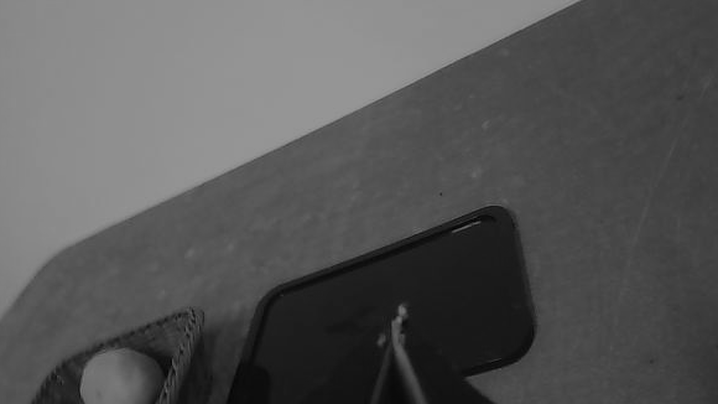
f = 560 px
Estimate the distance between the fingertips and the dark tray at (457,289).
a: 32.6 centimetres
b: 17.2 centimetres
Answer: a
